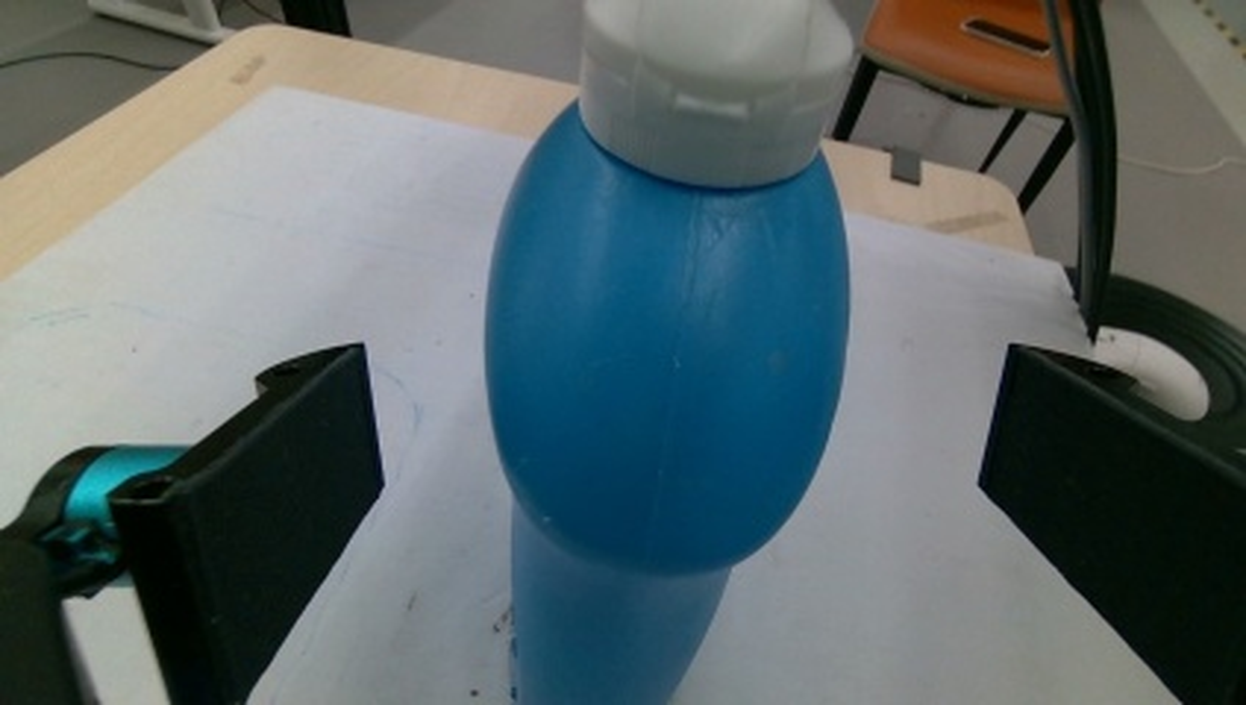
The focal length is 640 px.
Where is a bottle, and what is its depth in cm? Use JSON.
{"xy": [668, 321], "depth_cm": 7.5}
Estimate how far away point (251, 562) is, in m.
0.065
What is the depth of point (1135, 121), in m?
1.980
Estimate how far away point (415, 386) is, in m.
0.266
